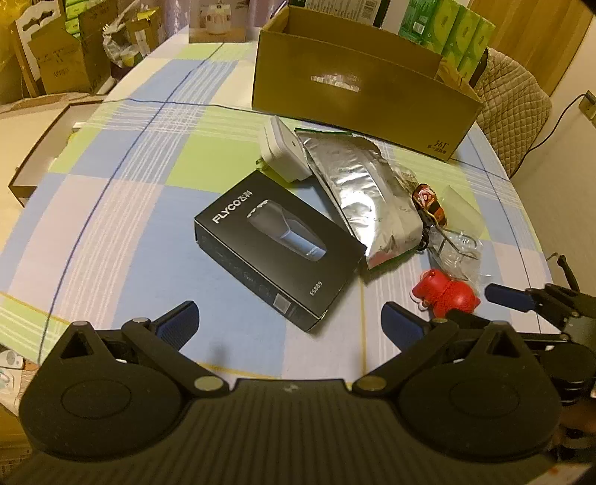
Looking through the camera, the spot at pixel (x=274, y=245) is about two hundred sixteen millimetres away.
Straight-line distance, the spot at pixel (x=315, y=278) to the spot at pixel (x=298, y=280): thirteen millimetres.
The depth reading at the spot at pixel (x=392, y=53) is four hundred forty-three millimetres.
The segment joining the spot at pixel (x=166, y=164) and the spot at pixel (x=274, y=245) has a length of one hundred eighty-six millimetres.
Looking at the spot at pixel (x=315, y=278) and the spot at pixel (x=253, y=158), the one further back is the spot at pixel (x=253, y=158).
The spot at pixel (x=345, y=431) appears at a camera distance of forty-five millimetres.
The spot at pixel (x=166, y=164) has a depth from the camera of three hundred two millimetres.
